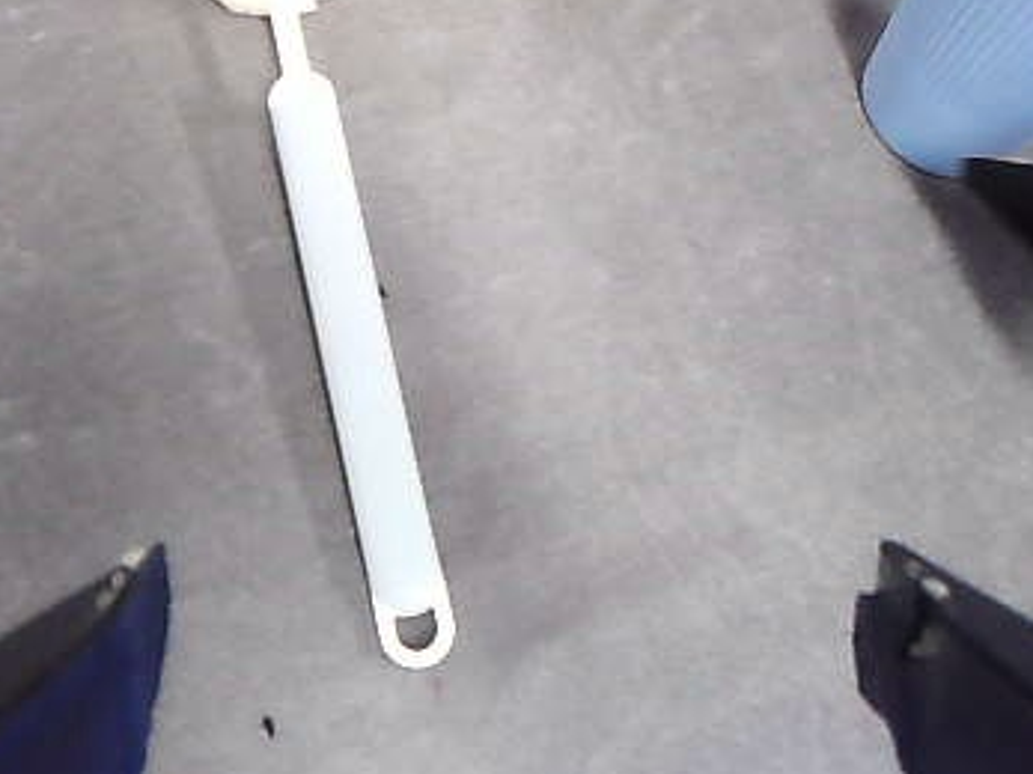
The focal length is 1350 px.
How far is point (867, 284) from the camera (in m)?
0.425
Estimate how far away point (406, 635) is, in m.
0.349
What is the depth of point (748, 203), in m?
0.429
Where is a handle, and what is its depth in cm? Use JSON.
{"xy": [415, 617], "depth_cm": 35.0}
